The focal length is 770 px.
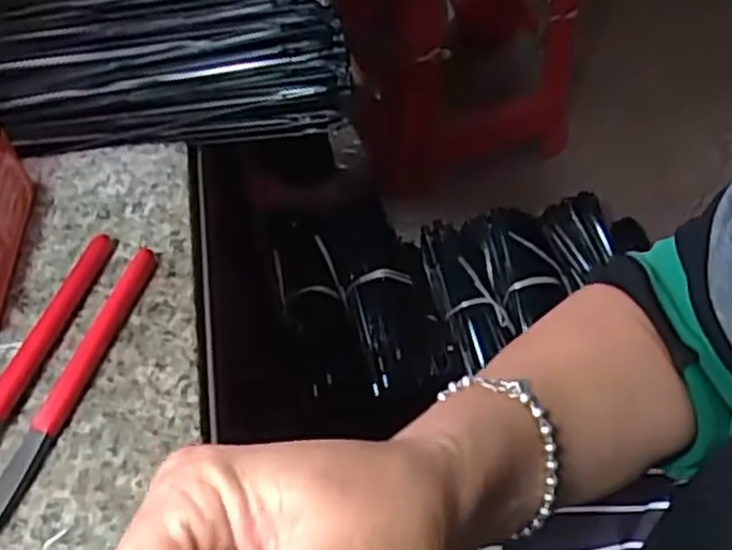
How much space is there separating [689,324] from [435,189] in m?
1.217

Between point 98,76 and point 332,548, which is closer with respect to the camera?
point 332,548

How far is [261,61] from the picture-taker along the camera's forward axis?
45.7 cm

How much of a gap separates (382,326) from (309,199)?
25.3 centimetres

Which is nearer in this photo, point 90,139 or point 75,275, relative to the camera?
point 75,275

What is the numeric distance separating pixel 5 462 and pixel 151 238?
0.134m

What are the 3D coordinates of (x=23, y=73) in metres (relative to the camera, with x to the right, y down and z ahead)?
(-0.211, -0.123, 0.494)

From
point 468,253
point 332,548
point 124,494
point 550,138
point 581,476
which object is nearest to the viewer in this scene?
point 332,548

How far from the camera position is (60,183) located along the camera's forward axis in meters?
0.443

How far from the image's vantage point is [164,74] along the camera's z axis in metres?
0.463

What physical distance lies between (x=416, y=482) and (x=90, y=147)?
330 millimetres

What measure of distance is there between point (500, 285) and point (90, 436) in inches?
34.06

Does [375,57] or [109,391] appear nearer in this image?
[109,391]

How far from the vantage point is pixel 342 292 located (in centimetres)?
108.5

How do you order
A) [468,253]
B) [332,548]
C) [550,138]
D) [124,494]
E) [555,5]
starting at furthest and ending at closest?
[550,138]
[555,5]
[468,253]
[124,494]
[332,548]

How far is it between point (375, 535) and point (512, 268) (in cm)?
98.8

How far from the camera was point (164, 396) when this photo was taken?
1.204 feet

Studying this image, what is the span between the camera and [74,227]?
0.425m

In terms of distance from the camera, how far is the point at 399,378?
98.9cm

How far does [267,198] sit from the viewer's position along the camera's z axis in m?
1.111

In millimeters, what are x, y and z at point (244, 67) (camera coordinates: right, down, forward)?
(-69, -118, 456)

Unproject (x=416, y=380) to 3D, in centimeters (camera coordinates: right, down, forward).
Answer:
(6.7, 13.9, 99.6)

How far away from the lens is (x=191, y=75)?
1.509ft
